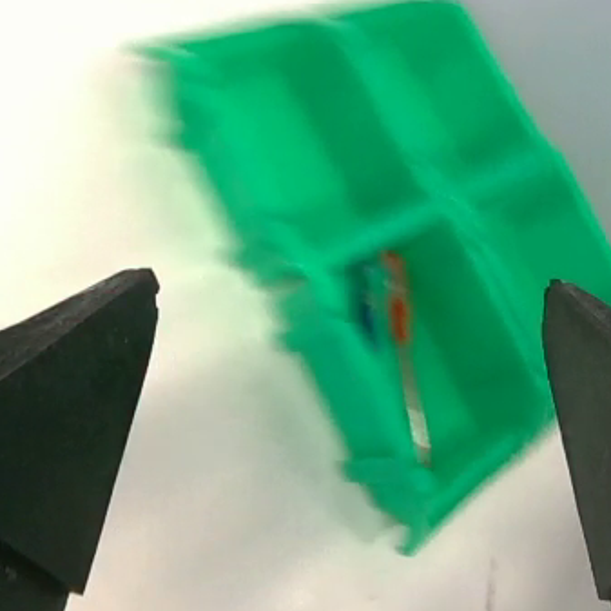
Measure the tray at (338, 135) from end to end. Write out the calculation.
Actual size ≈ 33.3 cm
Edges: (300, 17), (525, 448)
Apparent size = √((525 − 300)² + (448 − 17)²) = 486 px
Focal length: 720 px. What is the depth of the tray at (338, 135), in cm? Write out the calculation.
Distance from the camera = focal length × actual size / apparent size = 720 × 33.3 / 486 = 49.3 cm
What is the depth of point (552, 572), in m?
0.49
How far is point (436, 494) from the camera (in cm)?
41.6
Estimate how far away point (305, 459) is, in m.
0.43
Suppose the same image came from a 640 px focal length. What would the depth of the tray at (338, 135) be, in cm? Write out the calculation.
Distance from the camera = focal length × actual size / apparent size = 640 × 33.3 / 486 = 43.9 cm
